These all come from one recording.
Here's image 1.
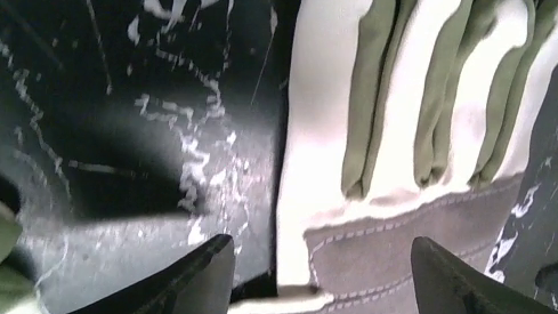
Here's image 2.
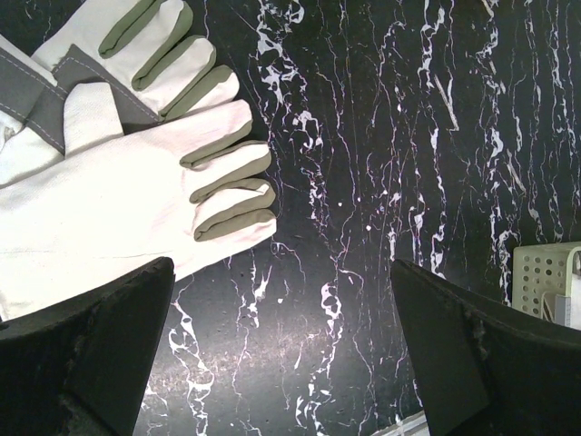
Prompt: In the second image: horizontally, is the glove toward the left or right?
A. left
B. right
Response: A. left

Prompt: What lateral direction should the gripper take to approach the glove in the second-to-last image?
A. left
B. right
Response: B. right

